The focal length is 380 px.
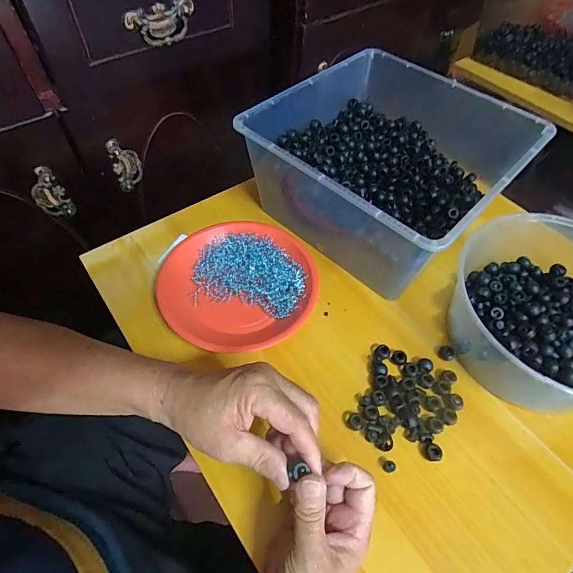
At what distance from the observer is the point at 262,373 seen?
299 mm

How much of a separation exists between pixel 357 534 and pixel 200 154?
1.888ft

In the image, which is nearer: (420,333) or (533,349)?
(533,349)

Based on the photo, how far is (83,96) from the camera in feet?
1.612

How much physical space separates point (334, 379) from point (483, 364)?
0.166m

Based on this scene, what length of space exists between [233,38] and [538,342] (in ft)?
1.805

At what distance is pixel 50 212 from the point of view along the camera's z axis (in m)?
0.554

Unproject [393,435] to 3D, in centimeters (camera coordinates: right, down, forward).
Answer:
(11.0, 15.3, 39.3)

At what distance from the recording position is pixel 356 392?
16.65 inches

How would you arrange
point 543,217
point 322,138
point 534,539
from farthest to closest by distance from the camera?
point 322,138, point 543,217, point 534,539

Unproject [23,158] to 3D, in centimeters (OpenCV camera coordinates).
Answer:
(-33.4, -16.2, 48.4)

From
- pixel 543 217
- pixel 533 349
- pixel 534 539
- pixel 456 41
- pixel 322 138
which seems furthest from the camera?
pixel 456 41

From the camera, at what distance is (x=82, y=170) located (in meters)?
0.545

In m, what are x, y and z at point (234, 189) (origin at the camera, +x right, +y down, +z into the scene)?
(-0.082, -0.154, 0.606)

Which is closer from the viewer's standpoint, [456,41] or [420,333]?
[420,333]

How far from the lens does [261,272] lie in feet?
1.626

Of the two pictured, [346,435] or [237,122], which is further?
[237,122]

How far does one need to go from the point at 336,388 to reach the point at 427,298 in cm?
18.0

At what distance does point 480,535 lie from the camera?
35.2 cm

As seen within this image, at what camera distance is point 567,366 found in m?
0.408

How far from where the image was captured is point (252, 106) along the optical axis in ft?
1.596

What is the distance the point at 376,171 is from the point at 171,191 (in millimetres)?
350

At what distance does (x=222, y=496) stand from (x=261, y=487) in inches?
1.55
